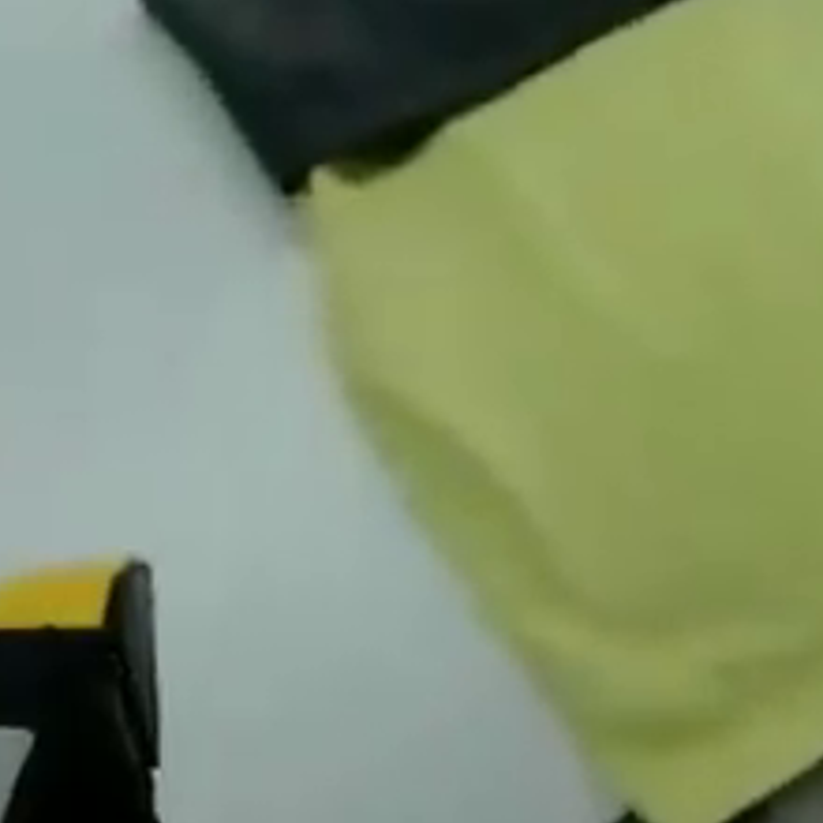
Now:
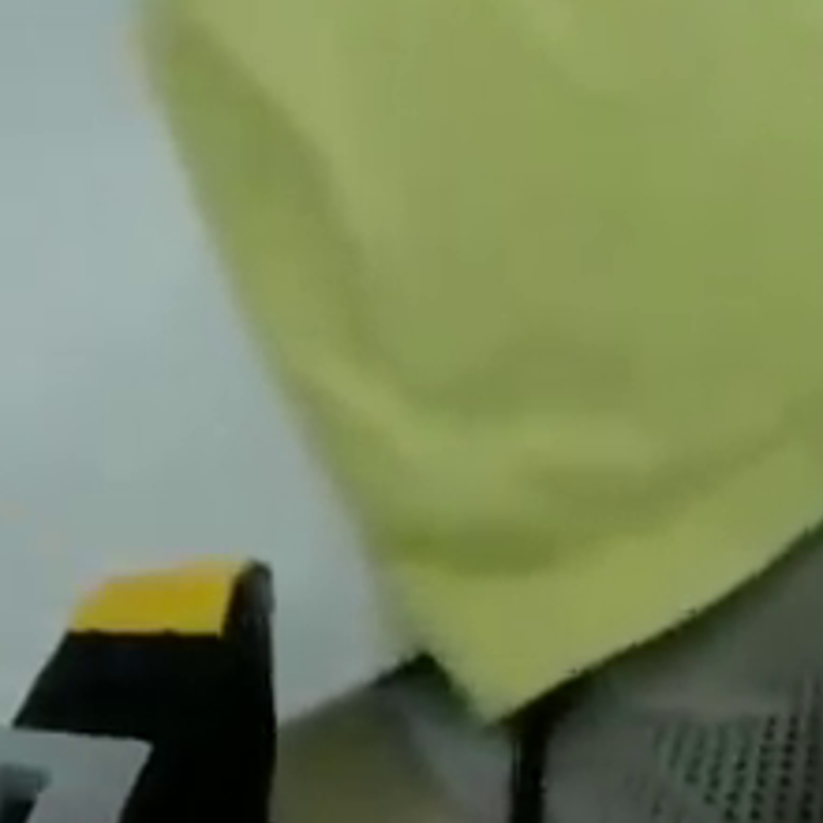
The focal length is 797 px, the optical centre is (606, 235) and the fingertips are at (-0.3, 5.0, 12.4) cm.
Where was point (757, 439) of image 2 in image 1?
out of view
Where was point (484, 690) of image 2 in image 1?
out of view
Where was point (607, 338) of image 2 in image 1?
[743, 550]
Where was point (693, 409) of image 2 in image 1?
[821, 587]
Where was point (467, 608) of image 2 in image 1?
[661, 771]
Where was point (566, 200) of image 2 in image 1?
[692, 455]
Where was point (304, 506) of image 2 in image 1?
[526, 720]
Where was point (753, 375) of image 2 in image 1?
out of view
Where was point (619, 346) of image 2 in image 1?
[756, 550]
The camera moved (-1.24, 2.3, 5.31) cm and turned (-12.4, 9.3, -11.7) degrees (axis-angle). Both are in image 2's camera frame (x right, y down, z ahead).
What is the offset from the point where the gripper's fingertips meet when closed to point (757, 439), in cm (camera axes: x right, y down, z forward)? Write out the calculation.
Match in image 1: out of view, so can't triangulate
Estimated depth ~ 18.2 cm
Right of the camera ~ 3.6 cm
Down from the camera ~ 4.8 cm
Offset = (right, down, depth) - fingertips = (3.6, 4.8, 18.2) - (-0.3, 5.0, 12.4) = (3.9, -0.2, 5.8) cm
Is that point where the fingertips would close? no
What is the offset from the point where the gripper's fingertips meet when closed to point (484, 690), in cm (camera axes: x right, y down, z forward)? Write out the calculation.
Match in image 1: out of view, so can't triangulate
Estimated depth ~ 13.5 cm
Right of the camera ~ -2.4 cm
Down from the camera ~ 8.8 cm
Offset = (right, down, depth) - fingertips = (-2.4, 8.8, 13.5) - (-0.3, 5.0, 12.4) = (-2.1, 3.8, 1.1) cm
Is that point where the fingertips would close? no
